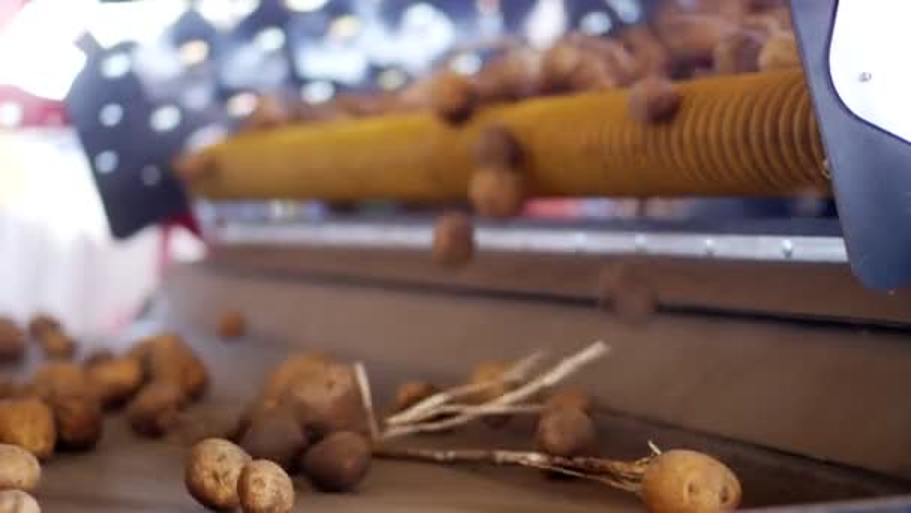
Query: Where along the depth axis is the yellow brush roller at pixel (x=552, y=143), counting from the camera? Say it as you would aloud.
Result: two hundred seven centimetres
